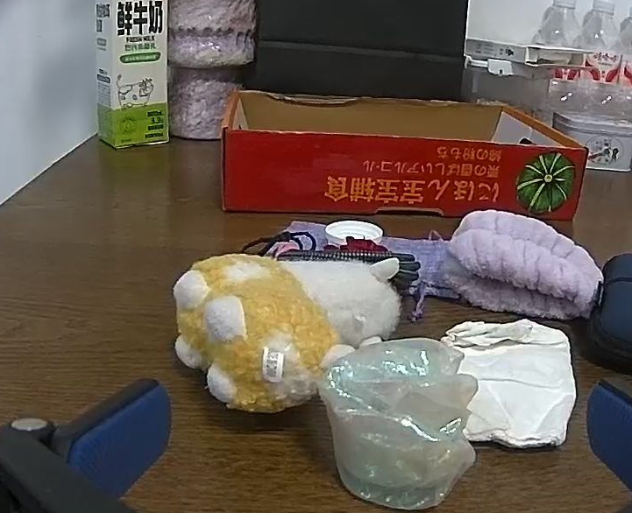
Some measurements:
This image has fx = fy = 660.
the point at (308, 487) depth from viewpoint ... 25.6 centimetres
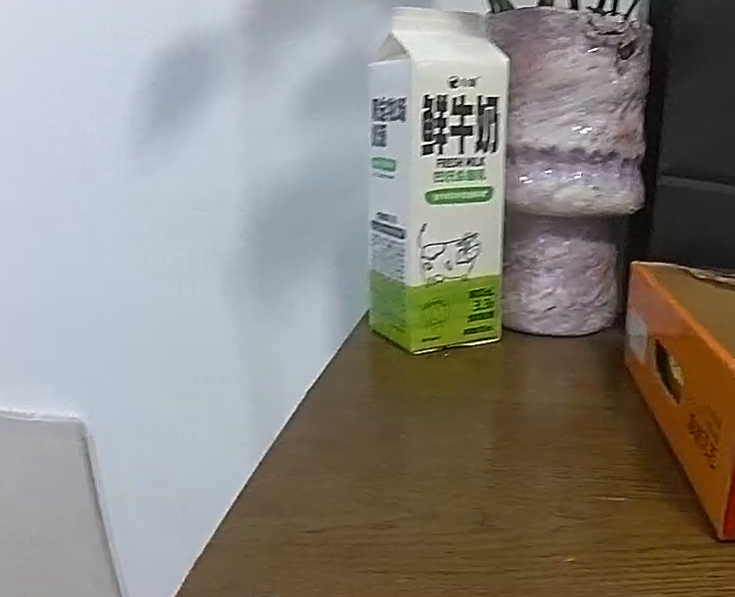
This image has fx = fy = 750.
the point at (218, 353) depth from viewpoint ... 74.3 centimetres
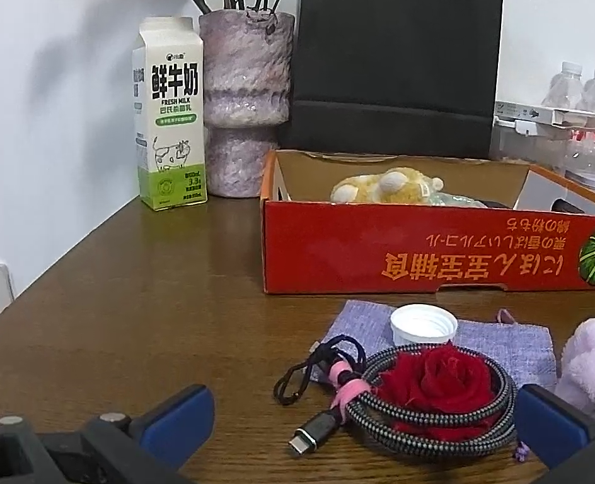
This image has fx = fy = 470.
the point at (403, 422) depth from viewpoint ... 19.4 centimetres
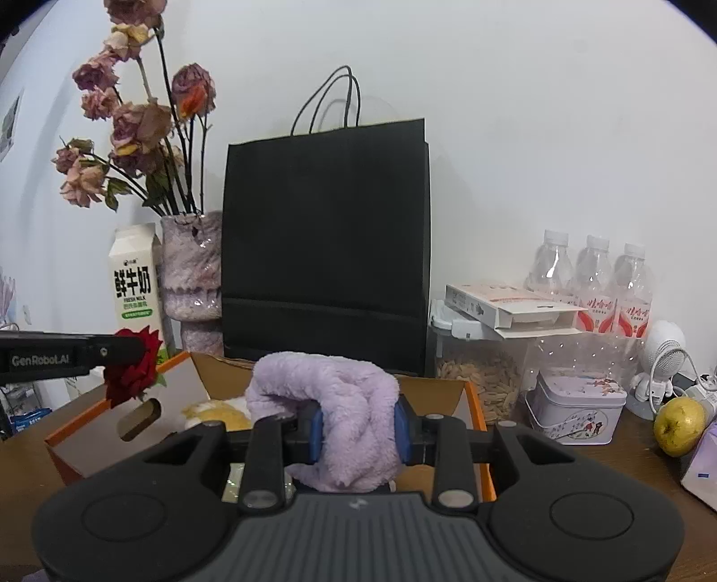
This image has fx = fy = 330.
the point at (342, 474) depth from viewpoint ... 11.3 centimetres
